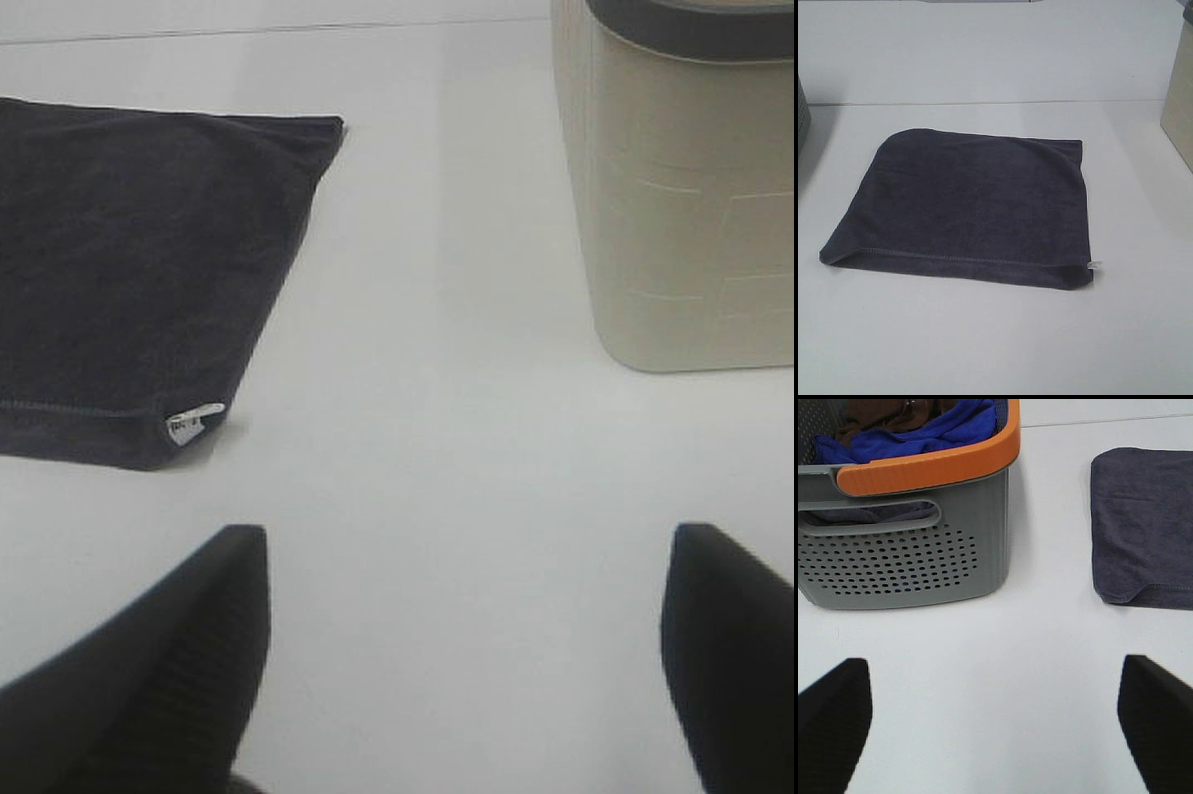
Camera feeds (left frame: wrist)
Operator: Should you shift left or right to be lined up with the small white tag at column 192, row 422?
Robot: left
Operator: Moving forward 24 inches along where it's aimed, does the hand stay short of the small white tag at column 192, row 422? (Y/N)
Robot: N
